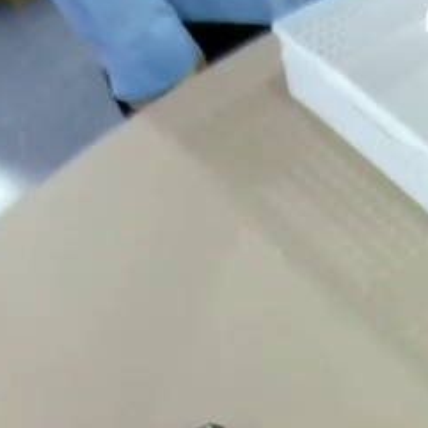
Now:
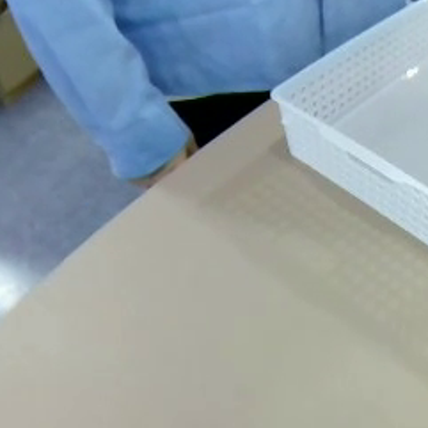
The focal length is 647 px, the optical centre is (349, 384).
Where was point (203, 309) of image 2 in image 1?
[173, 258]
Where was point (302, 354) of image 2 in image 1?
[275, 319]
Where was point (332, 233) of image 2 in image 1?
[324, 187]
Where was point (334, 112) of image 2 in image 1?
[342, 53]
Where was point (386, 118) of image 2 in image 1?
[399, 65]
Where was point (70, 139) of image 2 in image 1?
[75, 47]
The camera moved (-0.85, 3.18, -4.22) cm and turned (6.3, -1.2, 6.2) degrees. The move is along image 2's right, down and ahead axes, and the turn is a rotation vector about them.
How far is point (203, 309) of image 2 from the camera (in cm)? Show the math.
Match in image 1: (173, 258)
Lens distortion: too large to triangulate
Estimated depth: about 50.5 cm
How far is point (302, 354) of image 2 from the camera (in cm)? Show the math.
Match in image 1: (275, 319)
Lens distortion: small
Corrected for the turn = (275, 319) rotated by (-6.3, 1.2, -6.2) degrees = (286, 398)
Disparity in y = 398 - 354 = 44 px
Pixels from centre = 398 - 384 = 14 px
Depth = (focal length * move down - pixels from centre * move ahead) / disparity = (647 * 3.18 - 14 * (-4.22)) / 44 = (2057.46 - (-59.08)) / 44 = 2116.54 / 44 = 48.1 cm
